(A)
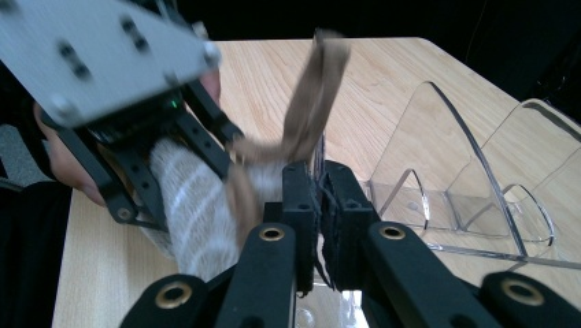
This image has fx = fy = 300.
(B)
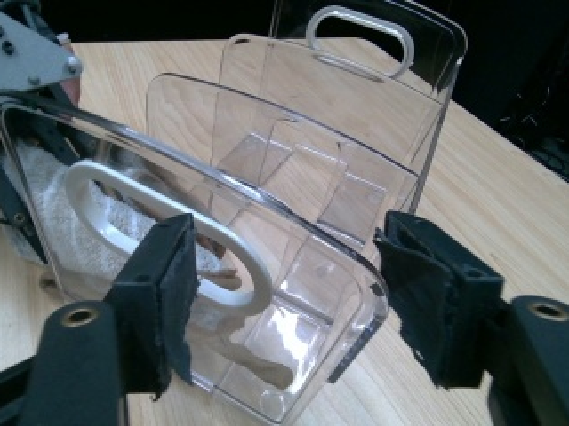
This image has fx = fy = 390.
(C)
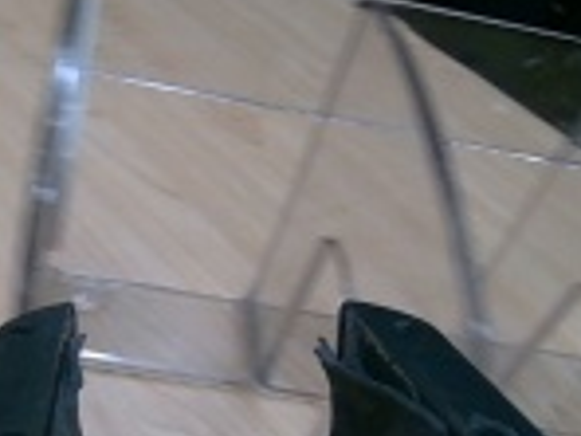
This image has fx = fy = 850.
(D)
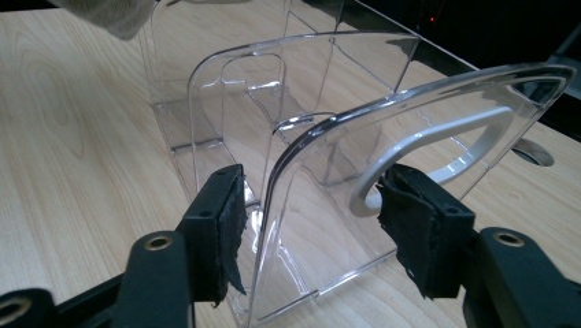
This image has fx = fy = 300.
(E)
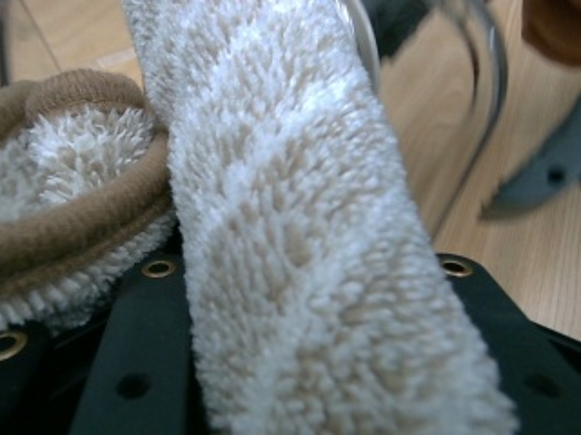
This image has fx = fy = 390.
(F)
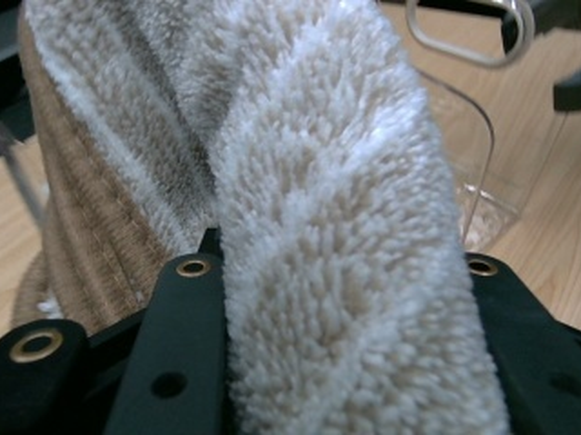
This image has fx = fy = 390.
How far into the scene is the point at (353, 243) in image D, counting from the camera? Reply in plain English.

The estimated depth of the point at (353, 243) in image D from the camera is 0.21 meters.

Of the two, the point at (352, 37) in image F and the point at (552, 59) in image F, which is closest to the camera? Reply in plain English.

Of the point at (552, 59) in image F and the point at (352, 37) in image F, the one nearer the lens is the point at (352, 37) in image F.

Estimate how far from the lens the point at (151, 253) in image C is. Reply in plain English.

The point at (151, 253) in image C sits 0.33 meters from the camera.

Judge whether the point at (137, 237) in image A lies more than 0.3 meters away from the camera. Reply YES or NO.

NO

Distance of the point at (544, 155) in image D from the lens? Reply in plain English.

The depth at the point at (544, 155) in image D is 0.34 meters.

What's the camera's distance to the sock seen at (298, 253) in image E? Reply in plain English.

The depth at the sock seen at (298, 253) in image E is 0.06 meters.

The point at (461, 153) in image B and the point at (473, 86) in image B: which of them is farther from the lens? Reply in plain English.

Of the point at (461, 153) in image B and the point at (473, 86) in image B, the one farther from the camera is the point at (473, 86) in image B.

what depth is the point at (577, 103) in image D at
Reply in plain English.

The range from the camera to the point at (577, 103) in image D is 1.58 meters.

